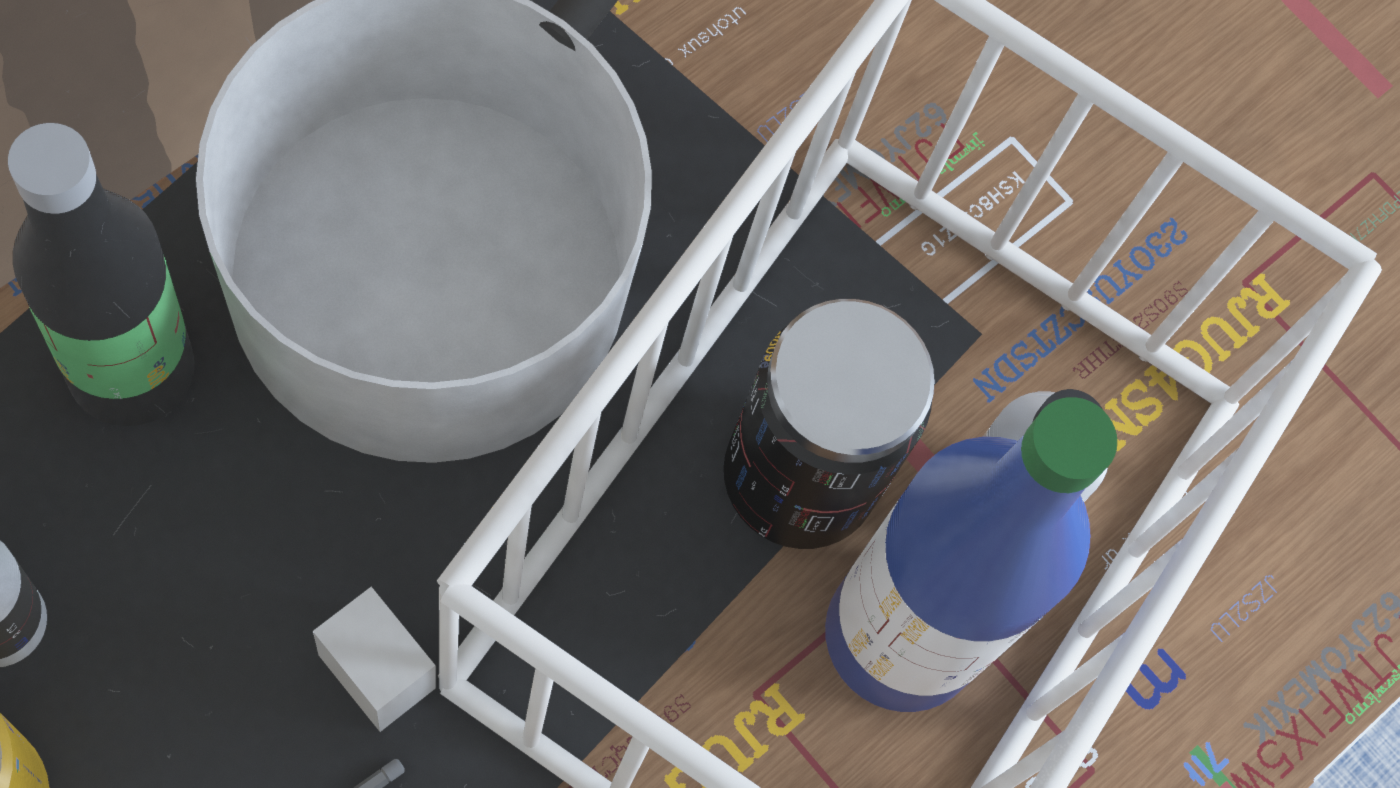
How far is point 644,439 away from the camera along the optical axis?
41.78 inches

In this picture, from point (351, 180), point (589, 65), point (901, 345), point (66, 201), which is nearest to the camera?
point (66, 201)

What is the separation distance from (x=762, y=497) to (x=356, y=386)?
0.192 m

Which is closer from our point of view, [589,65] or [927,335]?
[589,65]

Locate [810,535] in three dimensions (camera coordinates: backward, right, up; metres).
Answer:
(-1.023, 0.052, -0.066)

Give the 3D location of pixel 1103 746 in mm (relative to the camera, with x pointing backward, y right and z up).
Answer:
(-1037, 191, -167)

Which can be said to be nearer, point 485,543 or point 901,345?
point 485,543

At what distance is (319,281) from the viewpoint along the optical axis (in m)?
1.065

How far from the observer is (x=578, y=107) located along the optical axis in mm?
1051

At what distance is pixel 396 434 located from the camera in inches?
39.46

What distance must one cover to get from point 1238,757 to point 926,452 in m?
0.207

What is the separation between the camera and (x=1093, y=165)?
113.8cm

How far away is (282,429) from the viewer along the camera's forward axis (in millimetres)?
1043

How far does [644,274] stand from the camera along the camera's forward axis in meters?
1.090

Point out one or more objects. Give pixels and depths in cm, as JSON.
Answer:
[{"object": "pot", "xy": [425, 217], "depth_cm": 108.2}]

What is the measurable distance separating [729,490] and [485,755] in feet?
0.554

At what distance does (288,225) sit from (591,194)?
0.150 metres

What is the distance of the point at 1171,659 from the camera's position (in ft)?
3.460
